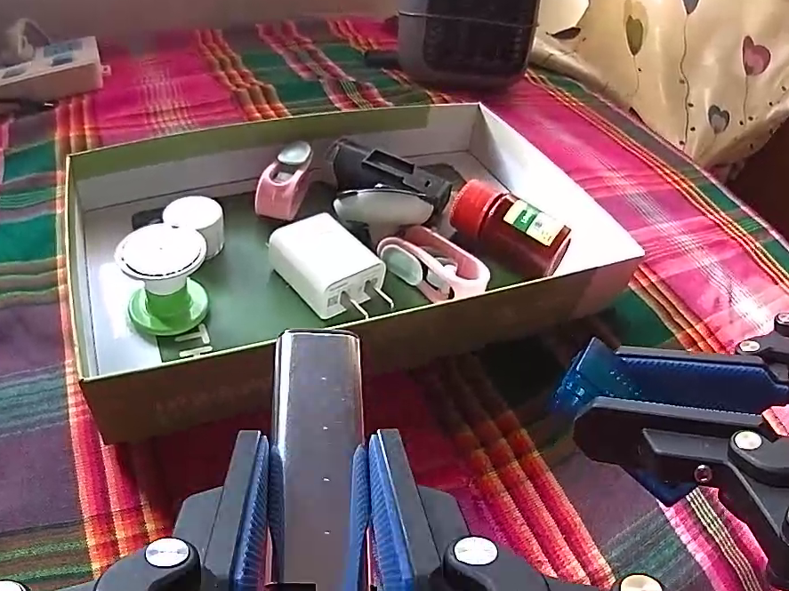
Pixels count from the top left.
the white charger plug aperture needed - 4.6 cm
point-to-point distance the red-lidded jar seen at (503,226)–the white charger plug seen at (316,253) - 9.1 cm
